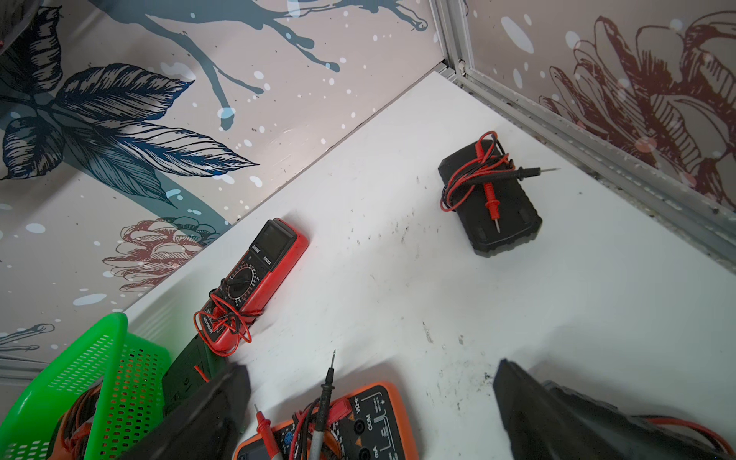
Along the gripper's pointing direction, the red multimeter at pixel column 231, row 310 lies ahead of the fingertips by 8 inches.
You point straight at the orange multimeter at pixel column 372, row 432 after moving 0 inches to the right and 6 inches down.
Looking down the gripper's axis, the fingertips are behind the black case at pixel column 519, row 222 by 6 inches.
The gap between the jaw tips and the green basket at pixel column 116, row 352 is about 17 inches.
The orange multimeter at pixel column 372, row 432 sits 9 inches from the camera.
Lining my fingers up with the black case at pixel column 519, row 222 takes a sideways move of 6 inches to the right.
From the hand's current position, the red multimeter at pixel column 231, row 310 is to the left.
